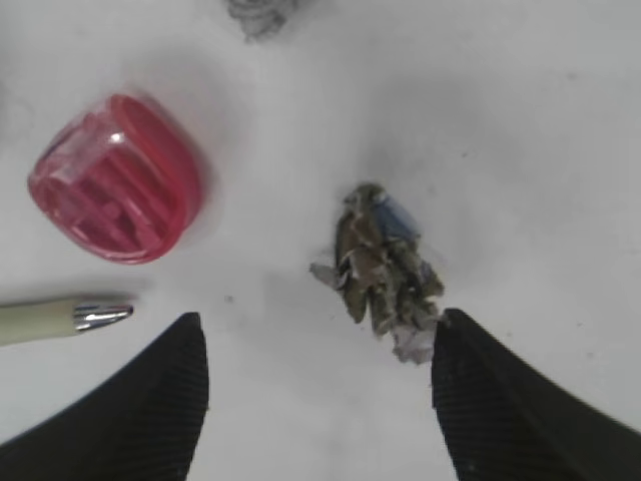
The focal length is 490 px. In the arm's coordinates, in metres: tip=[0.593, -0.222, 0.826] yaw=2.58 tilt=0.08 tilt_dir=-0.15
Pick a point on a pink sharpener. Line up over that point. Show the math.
Pink sharpener: pixel (116, 179)
Going straight down, the gripper lands at: (323, 261)
Error right in the picture ~ -0.054 m
Error up in the picture ~ 0.028 m
Picture right, in the arm's axes = (cos(yaw), sin(yaw)) = (cos(2.58), sin(2.58)) = (-0.846, 0.533)
Picture up, in the arm's axes = (-sin(yaw), cos(yaw)) = (-0.533, -0.846)
Move = error right * picture right + error up * picture up = -0.054 * (-0.846, 0.533) + 0.028 * (-0.533, -0.846) = (0.031, -0.052) m
Target = tip + move = (0.593, -0.222) + (0.031, -0.052) = (0.624, -0.274) m
Distance to move = sqrt(0.031**2 + (-0.052)**2) = 0.061 m
Lined up to begin with (within 0.02 m)? 0.061 >= 0.02, so no
